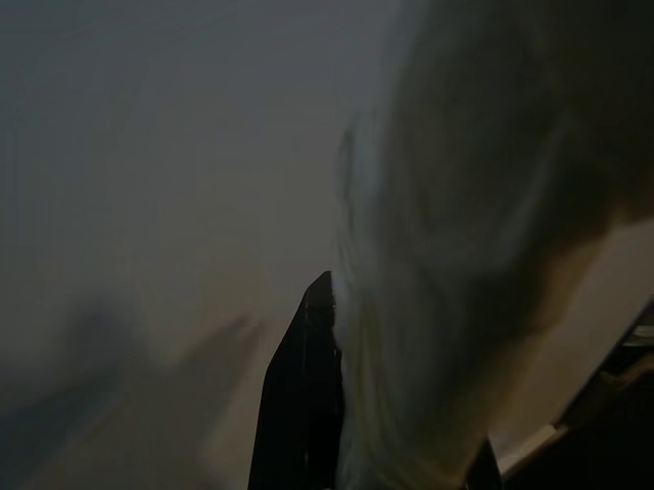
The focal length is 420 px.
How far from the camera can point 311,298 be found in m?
0.084

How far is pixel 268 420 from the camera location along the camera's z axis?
2.70 inches

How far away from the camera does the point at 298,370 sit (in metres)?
0.074

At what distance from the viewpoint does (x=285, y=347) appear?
0.257ft

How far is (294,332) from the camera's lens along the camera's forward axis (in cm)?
8.0

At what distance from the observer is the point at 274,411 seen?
0.227 feet

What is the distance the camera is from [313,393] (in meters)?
0.070
